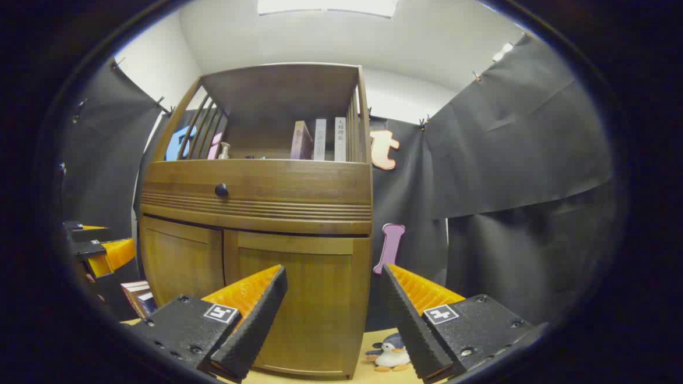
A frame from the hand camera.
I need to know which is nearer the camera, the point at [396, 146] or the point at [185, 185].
The point at [185, 185].
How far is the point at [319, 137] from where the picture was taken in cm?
63 cm.
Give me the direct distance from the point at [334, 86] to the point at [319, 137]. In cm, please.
25 cm.
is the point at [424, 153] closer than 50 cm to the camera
No.
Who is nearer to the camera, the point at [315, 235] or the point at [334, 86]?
The point at [315, 235].
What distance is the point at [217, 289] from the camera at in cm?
26 cm.
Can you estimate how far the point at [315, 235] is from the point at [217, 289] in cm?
25 cm.
